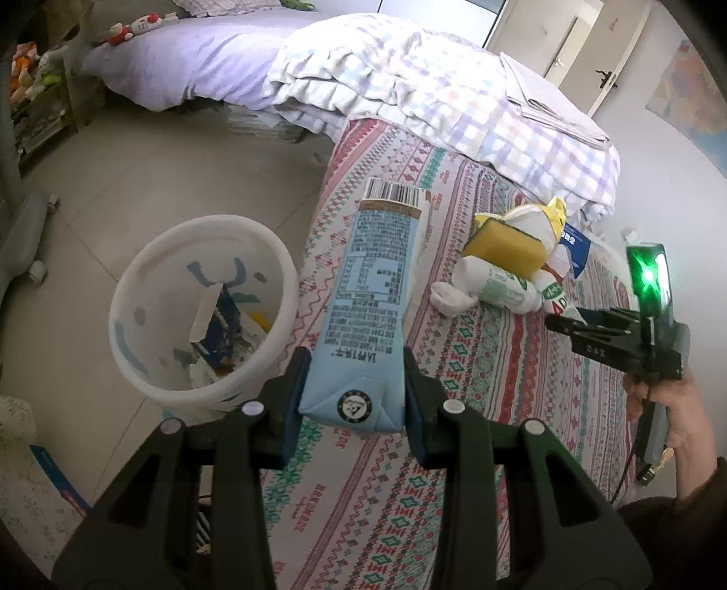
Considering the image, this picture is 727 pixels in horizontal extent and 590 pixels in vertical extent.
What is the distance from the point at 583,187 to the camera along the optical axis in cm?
32.8

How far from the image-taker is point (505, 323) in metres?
0.265

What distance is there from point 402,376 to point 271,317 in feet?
1.001

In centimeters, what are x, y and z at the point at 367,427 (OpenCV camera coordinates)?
(0.5, 4.4, 7.9)

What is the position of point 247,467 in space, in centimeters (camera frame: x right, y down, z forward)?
(-2.5, 4.3, 5.3)

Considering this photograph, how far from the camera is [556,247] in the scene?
285mm

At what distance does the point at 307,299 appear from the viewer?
0.736ft

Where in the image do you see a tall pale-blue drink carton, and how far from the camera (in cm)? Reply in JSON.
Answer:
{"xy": [364, 313], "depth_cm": 10.1}

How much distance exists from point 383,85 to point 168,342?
18.85 inches

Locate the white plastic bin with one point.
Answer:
(200, 300)

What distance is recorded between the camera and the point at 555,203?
0.268 meters

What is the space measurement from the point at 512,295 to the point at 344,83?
0.398 meters

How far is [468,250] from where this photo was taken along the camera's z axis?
28.1cm

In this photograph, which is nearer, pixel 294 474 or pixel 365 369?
pixel 365 369

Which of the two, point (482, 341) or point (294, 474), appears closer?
point (294, 474)

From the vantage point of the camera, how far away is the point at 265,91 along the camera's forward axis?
426mm

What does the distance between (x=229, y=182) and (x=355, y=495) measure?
2.524ft

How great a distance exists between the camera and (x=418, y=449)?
70mm
